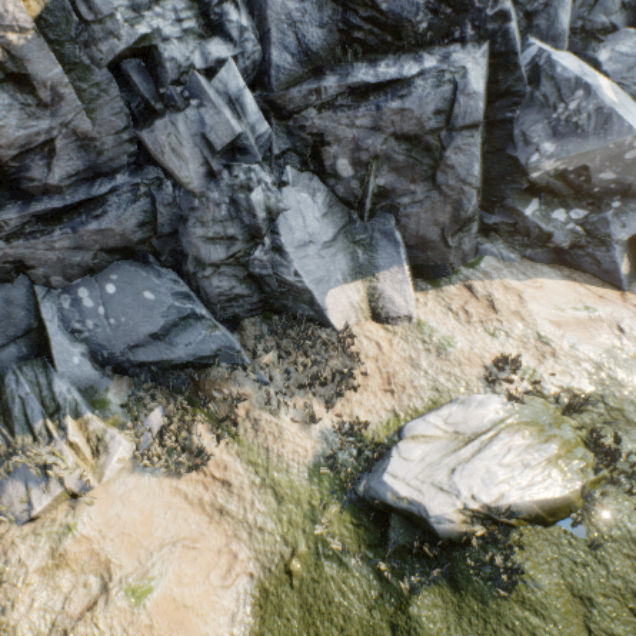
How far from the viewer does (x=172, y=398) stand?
8570mm

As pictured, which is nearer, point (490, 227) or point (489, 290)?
point (489, 290)

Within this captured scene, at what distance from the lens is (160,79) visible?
6.77m

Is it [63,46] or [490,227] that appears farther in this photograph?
[490,227]

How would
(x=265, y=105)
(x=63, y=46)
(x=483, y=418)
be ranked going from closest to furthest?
(x=63, y=46) → (x=265, y=105) → (x=483, y=418)

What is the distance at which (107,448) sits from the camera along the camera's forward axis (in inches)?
298

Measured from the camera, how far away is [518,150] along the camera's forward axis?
10192 mm

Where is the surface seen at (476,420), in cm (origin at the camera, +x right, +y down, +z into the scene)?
(276, 176, 874)

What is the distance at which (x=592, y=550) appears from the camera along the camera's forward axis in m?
7.69

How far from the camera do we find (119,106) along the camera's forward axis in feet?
22.5

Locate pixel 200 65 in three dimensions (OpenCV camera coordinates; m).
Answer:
(-1.92, -4.12, 6.86)

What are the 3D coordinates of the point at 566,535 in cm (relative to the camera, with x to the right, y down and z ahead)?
(372, 323, 780)

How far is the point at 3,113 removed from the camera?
240 inches

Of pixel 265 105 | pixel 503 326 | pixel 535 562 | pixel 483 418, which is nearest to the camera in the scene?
pixel 535 562

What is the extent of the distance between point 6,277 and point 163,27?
5.17m

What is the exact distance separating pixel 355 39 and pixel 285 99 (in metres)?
1.98

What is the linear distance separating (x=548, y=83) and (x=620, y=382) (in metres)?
6.21

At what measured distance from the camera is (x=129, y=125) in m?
7.19

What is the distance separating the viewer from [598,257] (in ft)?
39.1

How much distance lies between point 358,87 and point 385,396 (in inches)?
229

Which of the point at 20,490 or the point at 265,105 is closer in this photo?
the point at 20,490

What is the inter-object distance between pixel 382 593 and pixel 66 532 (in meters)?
4.66

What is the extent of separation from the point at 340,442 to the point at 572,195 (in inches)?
328
